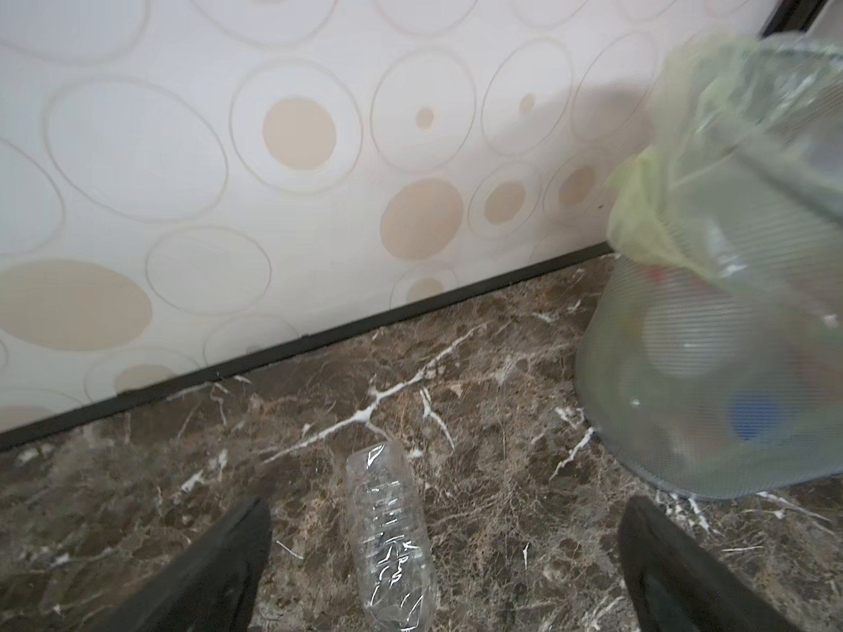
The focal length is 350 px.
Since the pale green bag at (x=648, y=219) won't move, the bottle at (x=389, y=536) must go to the right in the image to meet it.
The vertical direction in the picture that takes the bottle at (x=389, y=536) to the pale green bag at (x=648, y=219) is up.
